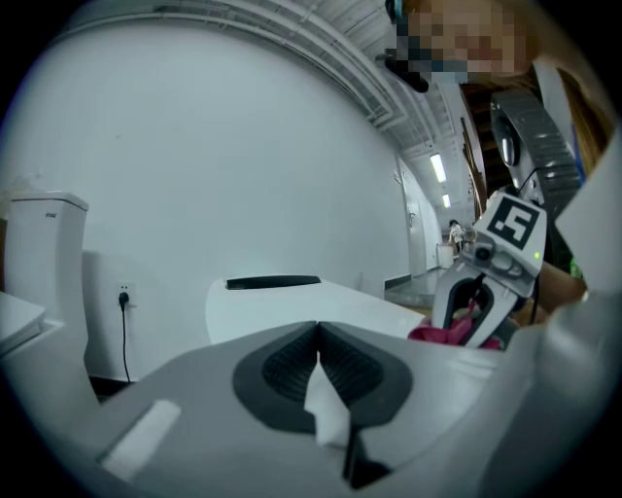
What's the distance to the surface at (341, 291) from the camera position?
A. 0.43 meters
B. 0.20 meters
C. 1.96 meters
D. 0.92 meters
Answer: A. 0.43 meters
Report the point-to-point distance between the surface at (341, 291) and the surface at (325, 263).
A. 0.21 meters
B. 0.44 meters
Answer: B. 0.44 meters
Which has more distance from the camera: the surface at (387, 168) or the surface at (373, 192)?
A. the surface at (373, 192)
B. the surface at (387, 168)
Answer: B. the surface at (387, 168)
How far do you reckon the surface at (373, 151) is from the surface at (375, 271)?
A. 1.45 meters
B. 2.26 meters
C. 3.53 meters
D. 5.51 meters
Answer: A. 1.45 meters
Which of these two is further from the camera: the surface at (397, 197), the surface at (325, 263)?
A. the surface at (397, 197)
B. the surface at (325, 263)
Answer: A. the surface at (397, 197)
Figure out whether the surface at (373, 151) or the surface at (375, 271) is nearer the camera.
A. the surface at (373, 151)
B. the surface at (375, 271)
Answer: B. the surface at (375, 271)
